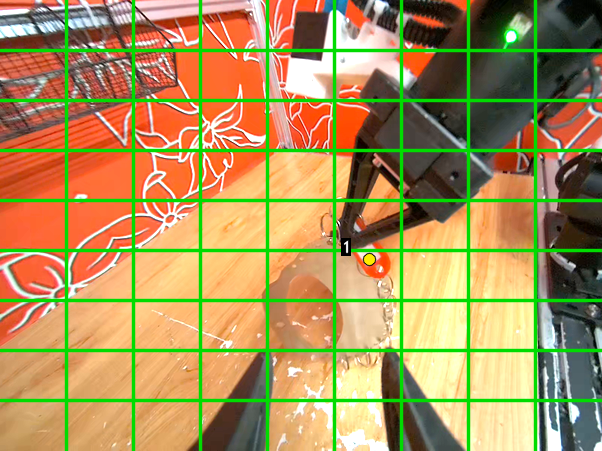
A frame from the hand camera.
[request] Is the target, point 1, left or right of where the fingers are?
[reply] right
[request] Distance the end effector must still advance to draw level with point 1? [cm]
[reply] approximately 9.2 cm
